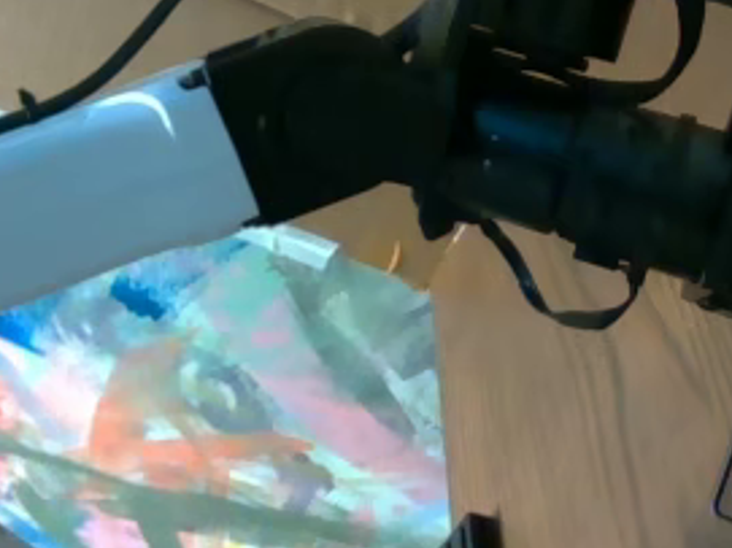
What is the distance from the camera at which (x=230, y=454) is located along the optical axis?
3.710 ft

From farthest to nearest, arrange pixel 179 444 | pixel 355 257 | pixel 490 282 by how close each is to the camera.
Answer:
pixel 179 444, pixel 355 257, pixel 490 282

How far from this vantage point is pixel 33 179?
0.287 m

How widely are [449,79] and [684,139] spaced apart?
0.273 ft

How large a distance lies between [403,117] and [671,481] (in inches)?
10.07

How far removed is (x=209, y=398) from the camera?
1071 millimetres

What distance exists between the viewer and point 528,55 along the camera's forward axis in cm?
30.5

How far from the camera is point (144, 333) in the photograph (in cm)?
101.1

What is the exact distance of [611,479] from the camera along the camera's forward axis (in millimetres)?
489

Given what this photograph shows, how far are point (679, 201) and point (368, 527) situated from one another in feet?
3.278

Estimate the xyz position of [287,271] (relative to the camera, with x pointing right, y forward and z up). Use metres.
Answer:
(-0.082, 0.955, 0.003)

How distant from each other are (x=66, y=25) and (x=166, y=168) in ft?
1.832

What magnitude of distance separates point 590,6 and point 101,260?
0.607 ft

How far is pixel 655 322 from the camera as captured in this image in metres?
0.501

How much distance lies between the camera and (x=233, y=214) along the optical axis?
0.995ft

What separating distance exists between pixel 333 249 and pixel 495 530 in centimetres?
41.3

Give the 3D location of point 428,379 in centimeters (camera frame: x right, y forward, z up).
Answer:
(7.6, 103.9, -12.5)

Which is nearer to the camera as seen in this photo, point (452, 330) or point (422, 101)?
point (422, 101)

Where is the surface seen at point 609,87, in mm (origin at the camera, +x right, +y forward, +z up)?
(88, 312, 67)

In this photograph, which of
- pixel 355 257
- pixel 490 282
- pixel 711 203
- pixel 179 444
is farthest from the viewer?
pixel 179 444

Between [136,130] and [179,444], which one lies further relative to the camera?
[179,444]

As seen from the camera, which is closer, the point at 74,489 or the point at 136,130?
the point at 136,130

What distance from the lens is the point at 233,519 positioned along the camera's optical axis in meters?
1.211
